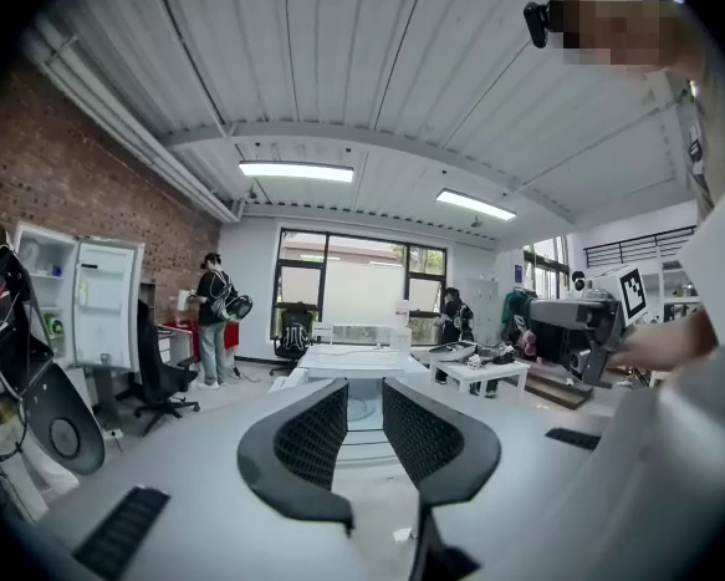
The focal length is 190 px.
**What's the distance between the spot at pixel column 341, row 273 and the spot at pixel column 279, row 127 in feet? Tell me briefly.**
Approximately 8.8 feet.

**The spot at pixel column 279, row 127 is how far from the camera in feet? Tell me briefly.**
I'd say 4.5 feet.

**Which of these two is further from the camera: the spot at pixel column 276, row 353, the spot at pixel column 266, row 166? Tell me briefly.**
The spot at pixel column 276, row 353 is the farther one.

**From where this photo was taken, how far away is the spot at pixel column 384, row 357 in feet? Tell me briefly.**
Approximately 2.4 feet.

